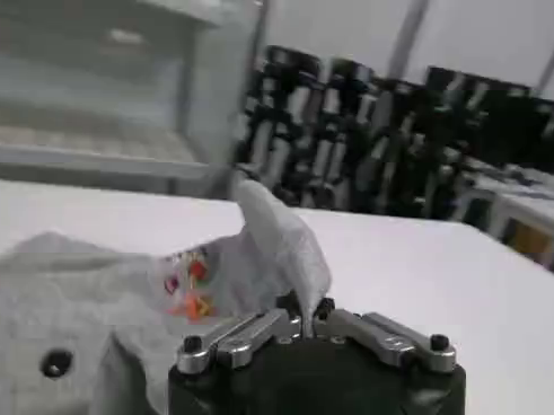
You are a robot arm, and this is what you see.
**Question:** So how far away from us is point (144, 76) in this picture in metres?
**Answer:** 1.14

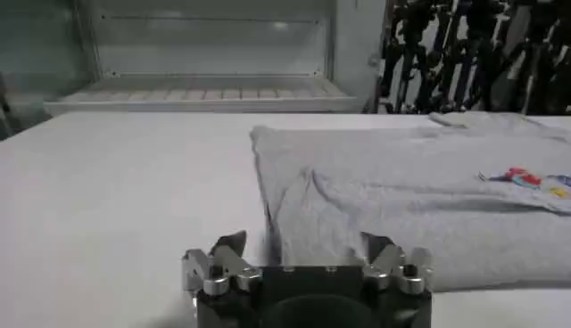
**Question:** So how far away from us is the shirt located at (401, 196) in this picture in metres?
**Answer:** 0.31

